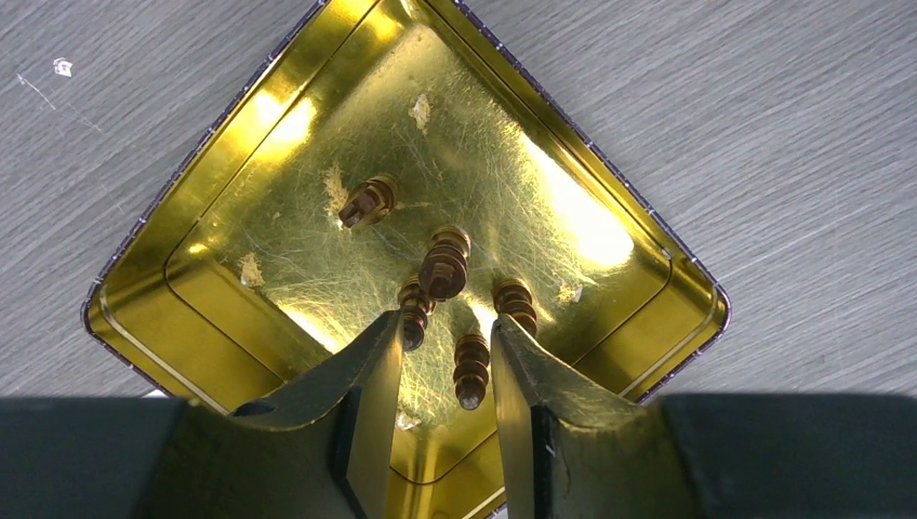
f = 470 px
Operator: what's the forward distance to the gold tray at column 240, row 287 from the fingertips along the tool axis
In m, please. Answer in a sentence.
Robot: The along-axis distance from the fingertips to the gold tray at column 240, row 287 works out to 0.049 m.
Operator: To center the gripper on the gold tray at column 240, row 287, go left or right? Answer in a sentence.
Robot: The gold tray at column 240, row 287 is positioned to the gripper's left.
